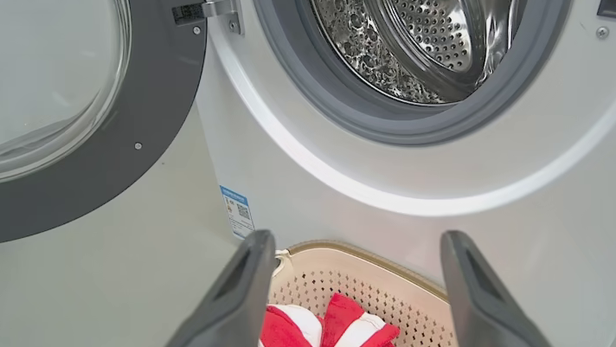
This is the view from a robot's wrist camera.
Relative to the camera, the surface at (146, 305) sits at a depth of 66.5 cm.
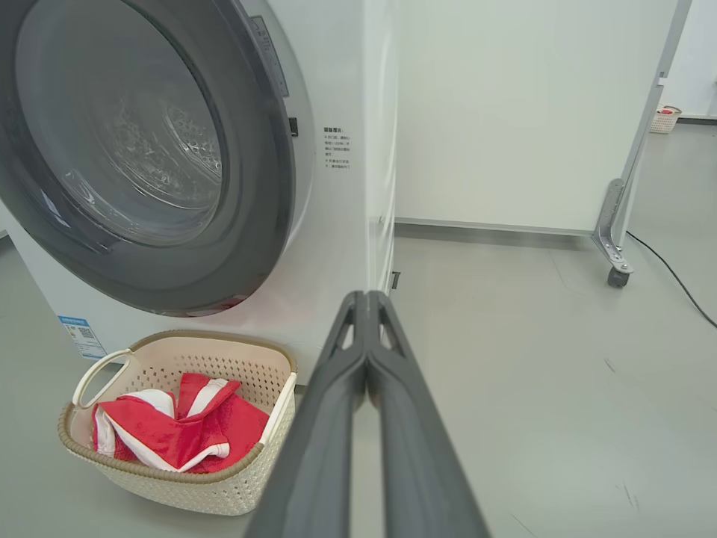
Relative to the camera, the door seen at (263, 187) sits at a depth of 39.8 cm.
